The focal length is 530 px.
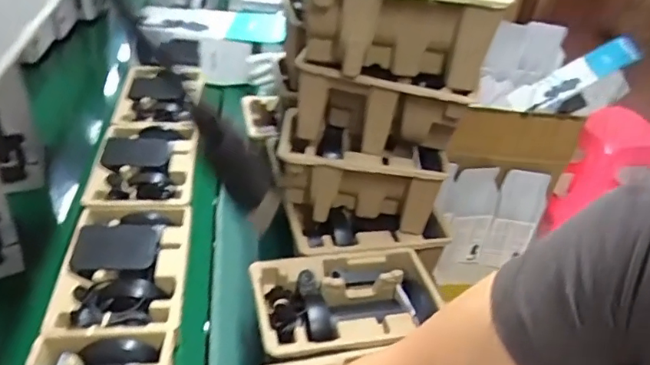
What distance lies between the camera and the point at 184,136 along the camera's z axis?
927 mm

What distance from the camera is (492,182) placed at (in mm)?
1803

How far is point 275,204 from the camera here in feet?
2.996

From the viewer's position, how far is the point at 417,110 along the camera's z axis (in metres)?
0.674

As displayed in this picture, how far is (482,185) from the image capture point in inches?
70.90

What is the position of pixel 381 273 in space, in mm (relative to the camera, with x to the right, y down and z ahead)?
(76, 123, 710)

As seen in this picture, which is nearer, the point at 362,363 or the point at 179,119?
the point at 362,363

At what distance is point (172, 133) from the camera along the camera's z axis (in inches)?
36.44

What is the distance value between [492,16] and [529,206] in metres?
1.312

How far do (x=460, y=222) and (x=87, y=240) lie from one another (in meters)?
1.351

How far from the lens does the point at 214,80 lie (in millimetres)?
1346

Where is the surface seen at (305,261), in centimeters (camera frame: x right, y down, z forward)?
(-2.5, 10.4, 69.1)

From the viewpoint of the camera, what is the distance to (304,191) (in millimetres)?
769

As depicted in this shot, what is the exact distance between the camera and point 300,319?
0.617 meters

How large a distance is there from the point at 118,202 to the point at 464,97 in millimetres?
495

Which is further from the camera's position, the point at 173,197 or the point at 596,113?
the point at 596,113

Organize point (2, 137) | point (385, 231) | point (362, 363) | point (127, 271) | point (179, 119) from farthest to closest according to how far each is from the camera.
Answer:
point (179, 119) > point (2, 137) > point (385, 231) > point (127, 271) > point (362, 363)

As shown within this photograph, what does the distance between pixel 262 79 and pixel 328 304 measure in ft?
2.294

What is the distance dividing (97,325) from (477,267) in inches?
61.55

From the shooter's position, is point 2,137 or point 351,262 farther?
point 2,137

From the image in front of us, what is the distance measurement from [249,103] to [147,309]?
20.48 inches

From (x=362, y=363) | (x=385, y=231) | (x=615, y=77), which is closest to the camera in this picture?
(x=362, y=363)

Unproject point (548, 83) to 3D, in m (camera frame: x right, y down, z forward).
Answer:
(0.715, -0.316, 1.722)
